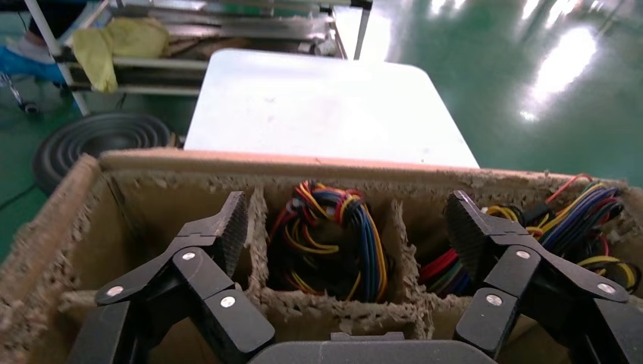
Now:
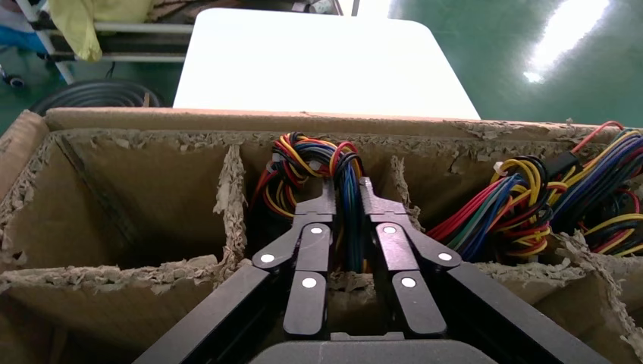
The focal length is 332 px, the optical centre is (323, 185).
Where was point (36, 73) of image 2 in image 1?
[50, 100]
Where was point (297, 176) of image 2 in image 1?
[314, 217]
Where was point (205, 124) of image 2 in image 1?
[233, 169]
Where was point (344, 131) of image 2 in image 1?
[351, 177]
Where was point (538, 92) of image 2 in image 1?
[532, 131]
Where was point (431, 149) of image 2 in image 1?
[426, 194]
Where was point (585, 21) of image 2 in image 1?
[575, 66]
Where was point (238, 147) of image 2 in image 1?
[262, 189]
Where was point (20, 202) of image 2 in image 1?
[78, 233]
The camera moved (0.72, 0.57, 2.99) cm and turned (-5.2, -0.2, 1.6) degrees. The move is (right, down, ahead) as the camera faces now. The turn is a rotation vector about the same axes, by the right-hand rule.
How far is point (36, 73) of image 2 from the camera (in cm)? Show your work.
Same point in image 1: (50, 100)
Lens distortion: small
Without the rotation = (50, 100) rotated by (5.2, 0.2, -1.6) degrees = (42, 75)
Parallax in x = 42 - 36 = 6 px, too small to triangulate
Depth: about 173.9 cm
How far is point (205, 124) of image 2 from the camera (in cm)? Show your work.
Same point in image 1: (233, 169)
Lens distortion: small
Without the rotation = (233, 169) rotated by (5.2, 0.2, -1.6) degrees = (233, 141)
Parallax in x = 233 - 205 = 28 px
Pixels from centre = 233 - 323 = -90 px
Depth = (focal length * move right - pixels from centre * move ahead) / parallax = (332 * 0.72 - (-90) * 2.99) / 28 = (239.04 - (-269.1)) / 28 = 508.14 / 28 = 18.1 cm
